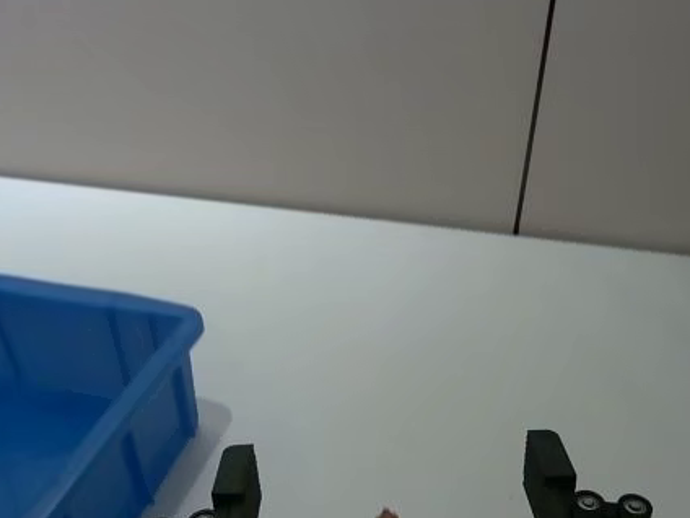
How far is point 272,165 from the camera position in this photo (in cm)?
58.6

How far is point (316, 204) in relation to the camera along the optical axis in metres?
0.596

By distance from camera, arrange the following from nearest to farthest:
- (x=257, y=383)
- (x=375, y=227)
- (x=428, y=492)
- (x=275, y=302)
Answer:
(x=428, y=492)
(x=257, y=383)
(x=275, y=302)
(x=375, y=227)

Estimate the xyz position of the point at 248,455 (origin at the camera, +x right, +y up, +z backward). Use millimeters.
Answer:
(-25, -52, -167)

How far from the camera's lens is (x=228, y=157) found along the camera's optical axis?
59.2 centimetres

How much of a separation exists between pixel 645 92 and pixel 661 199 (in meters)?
0.091

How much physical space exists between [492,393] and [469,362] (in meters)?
0.030

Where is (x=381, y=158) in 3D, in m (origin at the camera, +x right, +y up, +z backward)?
(0.032, 0.086, -0.559)

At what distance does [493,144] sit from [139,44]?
309mm

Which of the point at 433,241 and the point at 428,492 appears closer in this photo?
the point at 428,492

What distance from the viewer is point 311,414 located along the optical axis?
378 mm

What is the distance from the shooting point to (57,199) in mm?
602

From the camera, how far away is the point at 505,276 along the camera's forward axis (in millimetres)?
500

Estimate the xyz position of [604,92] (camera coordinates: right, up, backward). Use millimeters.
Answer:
(198, 127, -485)

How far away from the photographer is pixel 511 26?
48.0 centimetres

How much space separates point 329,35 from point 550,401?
0.326 meters

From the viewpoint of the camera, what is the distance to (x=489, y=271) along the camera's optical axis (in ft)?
1.663

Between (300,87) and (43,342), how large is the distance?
0.293 metres

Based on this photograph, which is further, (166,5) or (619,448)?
(166,5)

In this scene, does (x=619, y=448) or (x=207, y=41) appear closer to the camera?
(x=619, y=448)

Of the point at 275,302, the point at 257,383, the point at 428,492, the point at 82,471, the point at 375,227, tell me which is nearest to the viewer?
the point at 82,471

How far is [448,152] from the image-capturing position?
1.774 feet

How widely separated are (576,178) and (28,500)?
0.447 m
